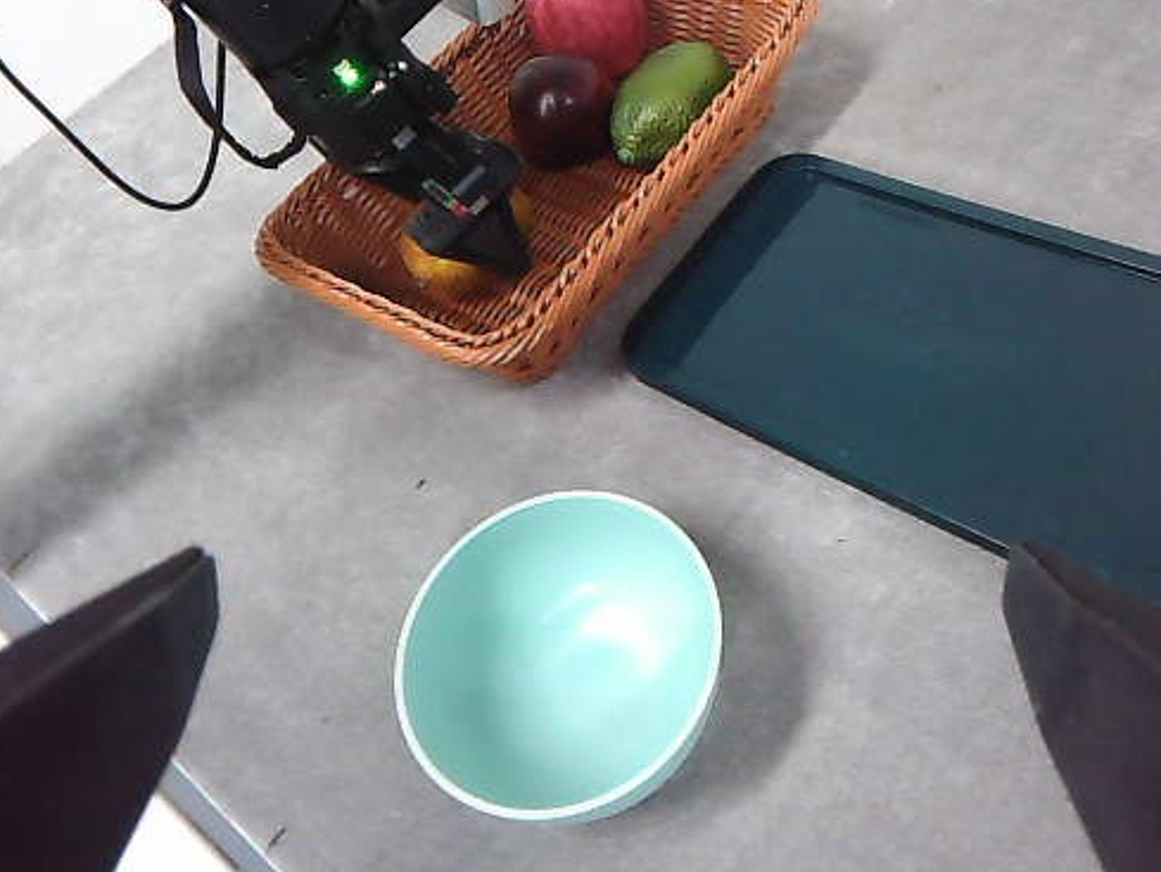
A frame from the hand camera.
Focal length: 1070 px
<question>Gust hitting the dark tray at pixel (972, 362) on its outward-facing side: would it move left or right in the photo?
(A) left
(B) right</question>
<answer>A</answer>
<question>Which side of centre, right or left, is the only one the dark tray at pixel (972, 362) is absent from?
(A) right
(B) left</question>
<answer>B</answer>
